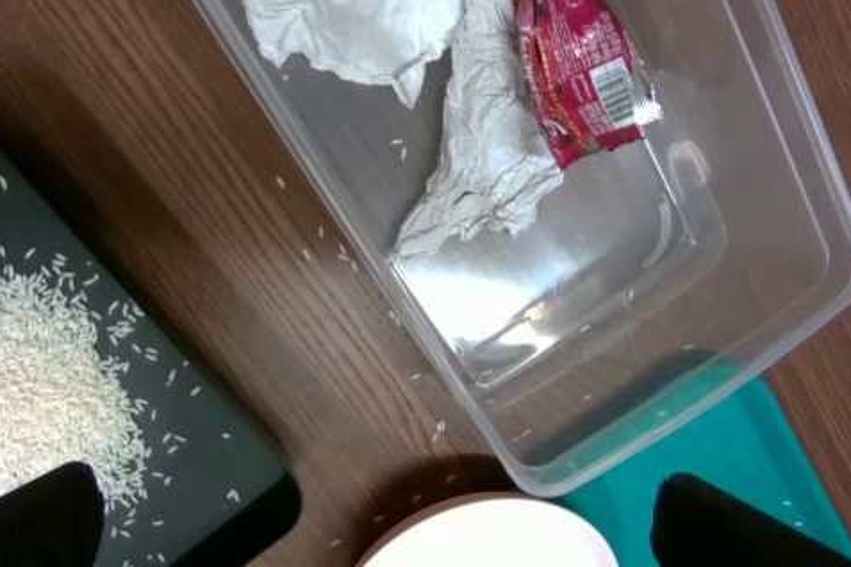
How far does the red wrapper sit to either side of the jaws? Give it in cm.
9.8 right
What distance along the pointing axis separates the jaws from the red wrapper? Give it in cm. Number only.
23.4
